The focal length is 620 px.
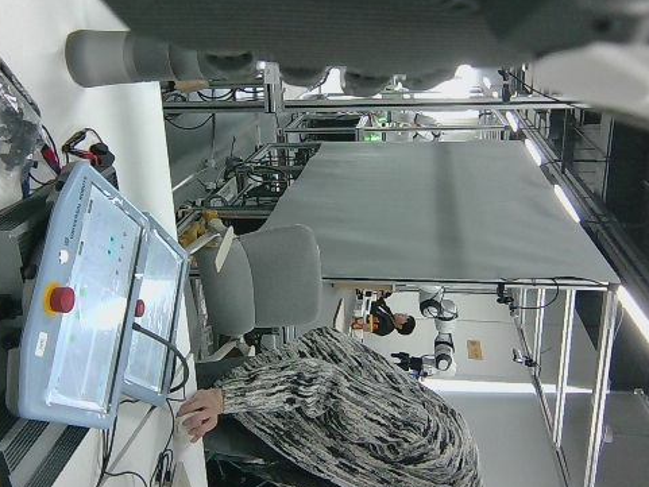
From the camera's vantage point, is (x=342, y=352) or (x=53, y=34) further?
(x=342, y=352)

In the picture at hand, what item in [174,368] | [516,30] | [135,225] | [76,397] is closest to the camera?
[516,30]

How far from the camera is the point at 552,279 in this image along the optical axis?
8.051ft

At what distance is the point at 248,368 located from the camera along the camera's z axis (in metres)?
1.619

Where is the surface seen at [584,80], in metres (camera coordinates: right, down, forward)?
(0.043, -0.027, 0.104)

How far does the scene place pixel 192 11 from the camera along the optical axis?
0.092 m

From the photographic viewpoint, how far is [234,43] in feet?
0.327

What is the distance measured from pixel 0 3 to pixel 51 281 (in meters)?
0.351

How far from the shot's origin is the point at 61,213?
0.735 meters

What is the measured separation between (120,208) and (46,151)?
123 millimetres

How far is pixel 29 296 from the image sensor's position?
0.698 metres

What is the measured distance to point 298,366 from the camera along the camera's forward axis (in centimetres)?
163.8

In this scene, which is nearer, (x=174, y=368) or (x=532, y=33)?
(x=532, y=33)

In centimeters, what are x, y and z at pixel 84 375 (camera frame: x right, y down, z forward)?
(-30.2, 16.6, 78.2)

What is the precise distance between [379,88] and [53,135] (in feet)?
2.668

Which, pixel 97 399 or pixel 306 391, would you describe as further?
pixel 306 391

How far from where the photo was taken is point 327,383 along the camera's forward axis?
1.628 m

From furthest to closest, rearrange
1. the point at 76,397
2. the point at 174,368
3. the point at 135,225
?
the point at 174,368
the point at 135,225
the point at 76,397

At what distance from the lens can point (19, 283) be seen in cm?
71.5

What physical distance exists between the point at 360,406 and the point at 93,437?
2.627 ft

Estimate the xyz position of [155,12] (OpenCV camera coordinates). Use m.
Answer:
(-0.026, -0.035, 0.094)

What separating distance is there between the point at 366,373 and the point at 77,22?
116.6cm
